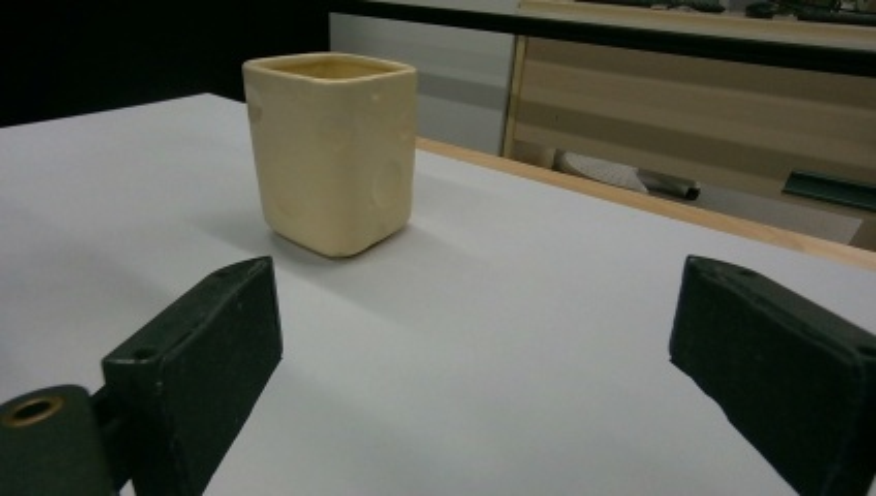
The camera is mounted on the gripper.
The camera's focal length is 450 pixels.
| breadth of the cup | 9.6 cm. |
